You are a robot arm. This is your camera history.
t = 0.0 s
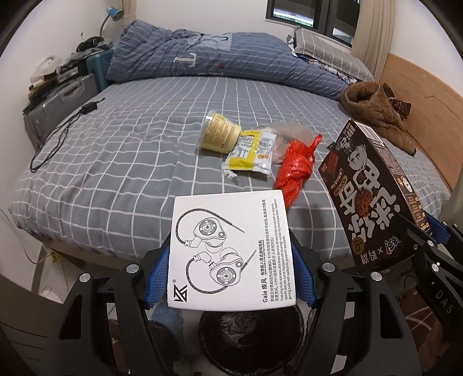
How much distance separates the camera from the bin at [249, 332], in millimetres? 466
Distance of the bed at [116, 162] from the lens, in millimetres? 310
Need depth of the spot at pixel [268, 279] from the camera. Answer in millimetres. 82
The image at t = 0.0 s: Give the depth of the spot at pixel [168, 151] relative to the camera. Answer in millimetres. 348
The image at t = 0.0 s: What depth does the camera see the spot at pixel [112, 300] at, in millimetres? 57
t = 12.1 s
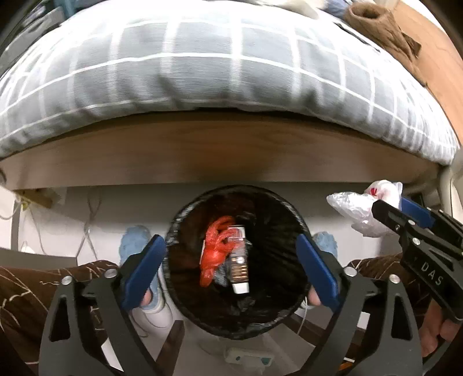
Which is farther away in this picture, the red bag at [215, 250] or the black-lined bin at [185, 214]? red bag
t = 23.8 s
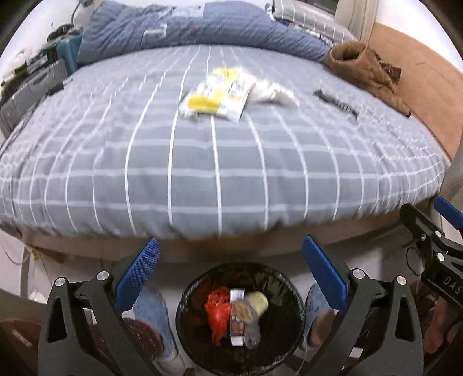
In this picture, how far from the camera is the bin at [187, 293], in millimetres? 319
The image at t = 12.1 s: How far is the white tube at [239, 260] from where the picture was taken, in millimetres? 417
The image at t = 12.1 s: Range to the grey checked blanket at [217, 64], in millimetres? 100
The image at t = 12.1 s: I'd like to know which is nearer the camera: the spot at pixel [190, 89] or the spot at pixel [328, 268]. spot at pixel [328, 268]
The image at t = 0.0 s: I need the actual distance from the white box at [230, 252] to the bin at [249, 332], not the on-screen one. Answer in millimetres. 597
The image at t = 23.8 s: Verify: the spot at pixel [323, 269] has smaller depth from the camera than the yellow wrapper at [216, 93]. yes
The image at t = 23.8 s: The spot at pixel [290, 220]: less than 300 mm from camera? yes
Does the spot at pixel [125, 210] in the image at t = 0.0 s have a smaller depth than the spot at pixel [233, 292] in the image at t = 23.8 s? yes
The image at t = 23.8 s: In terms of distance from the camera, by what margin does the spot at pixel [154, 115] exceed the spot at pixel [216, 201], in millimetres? 40
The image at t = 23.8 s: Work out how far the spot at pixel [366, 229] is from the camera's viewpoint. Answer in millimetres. 386
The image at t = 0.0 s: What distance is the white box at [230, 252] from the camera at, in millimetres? 92
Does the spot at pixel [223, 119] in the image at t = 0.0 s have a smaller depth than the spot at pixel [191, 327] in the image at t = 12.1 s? yes
